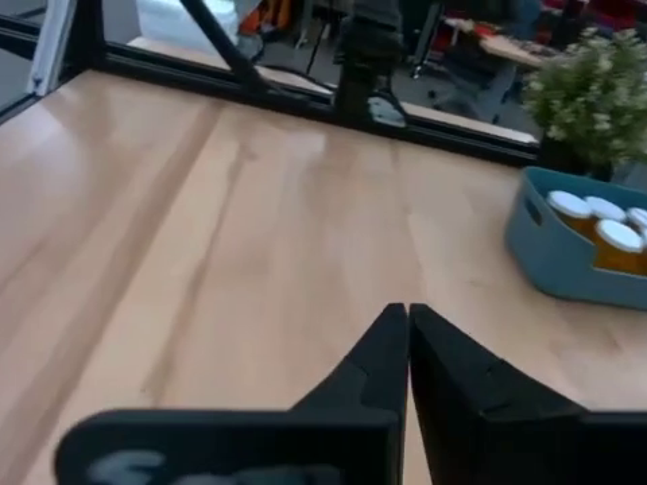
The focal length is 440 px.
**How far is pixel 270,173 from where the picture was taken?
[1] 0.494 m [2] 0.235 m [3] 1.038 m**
1

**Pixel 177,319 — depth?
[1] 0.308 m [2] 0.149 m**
1

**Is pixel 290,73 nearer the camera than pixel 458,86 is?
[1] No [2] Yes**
2

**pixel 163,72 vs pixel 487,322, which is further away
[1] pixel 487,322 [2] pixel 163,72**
2

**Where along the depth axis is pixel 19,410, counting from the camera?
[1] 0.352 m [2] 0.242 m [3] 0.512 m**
2

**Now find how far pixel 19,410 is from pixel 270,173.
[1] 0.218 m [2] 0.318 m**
2

